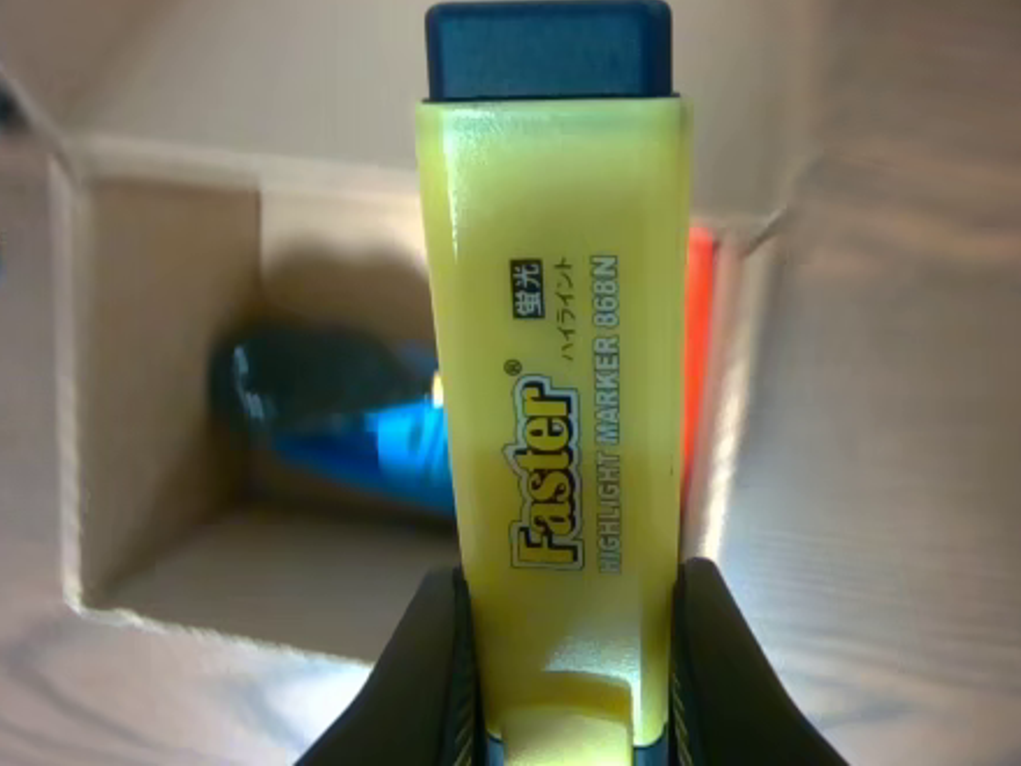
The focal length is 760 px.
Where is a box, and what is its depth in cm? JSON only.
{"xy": [207, 54], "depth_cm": 21.8}
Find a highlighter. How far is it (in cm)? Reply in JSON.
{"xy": [551, 117], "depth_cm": 6.4}
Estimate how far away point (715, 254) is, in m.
0.260
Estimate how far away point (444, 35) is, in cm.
6.3
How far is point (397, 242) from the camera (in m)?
0.298
